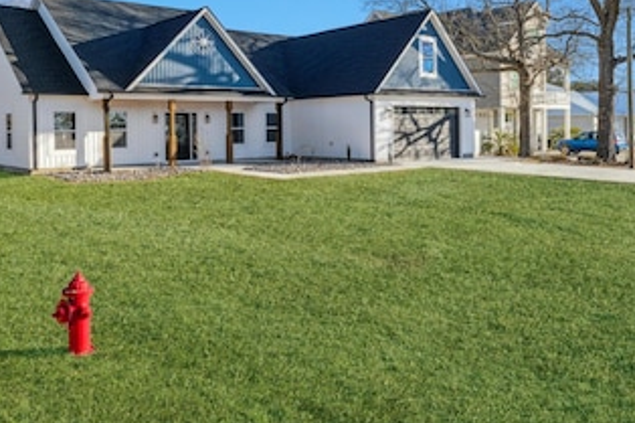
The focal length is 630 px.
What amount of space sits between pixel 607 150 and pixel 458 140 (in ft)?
21.3

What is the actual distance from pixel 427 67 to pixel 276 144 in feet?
22.0

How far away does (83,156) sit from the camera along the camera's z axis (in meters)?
19.9

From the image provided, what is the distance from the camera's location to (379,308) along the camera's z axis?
7.63 m

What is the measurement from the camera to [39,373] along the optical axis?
5.66 metres

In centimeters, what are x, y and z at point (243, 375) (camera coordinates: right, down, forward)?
(-67, 144, 583)

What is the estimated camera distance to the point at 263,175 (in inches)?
702

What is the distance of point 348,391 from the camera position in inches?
220

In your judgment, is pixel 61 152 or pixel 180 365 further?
pixel 61 152

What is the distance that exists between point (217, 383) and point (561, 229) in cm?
820

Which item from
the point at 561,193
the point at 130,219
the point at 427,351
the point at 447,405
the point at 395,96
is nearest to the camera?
the point at 447,405

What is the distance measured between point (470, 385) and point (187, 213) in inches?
305

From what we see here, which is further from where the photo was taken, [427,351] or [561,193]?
[561,193]

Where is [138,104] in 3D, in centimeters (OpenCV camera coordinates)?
(-606, -363, 2060)

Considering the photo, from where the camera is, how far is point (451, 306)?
308 inches

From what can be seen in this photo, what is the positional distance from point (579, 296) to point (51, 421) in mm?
6346

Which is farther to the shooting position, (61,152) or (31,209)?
(61,152)

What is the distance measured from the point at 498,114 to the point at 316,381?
37.0 m

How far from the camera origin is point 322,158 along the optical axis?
24347mm

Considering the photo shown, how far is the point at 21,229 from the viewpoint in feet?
34.8

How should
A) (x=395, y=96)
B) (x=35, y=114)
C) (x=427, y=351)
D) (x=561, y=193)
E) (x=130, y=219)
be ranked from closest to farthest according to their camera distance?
(x=427, y=351) → (x=130, y=219) → (x=561, y=193) → (x=35, y=114) → (x=395, y=96)

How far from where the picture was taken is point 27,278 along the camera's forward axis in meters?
8.17

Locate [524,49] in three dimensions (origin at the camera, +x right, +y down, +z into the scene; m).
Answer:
(9.75, -7.70, 29.39)
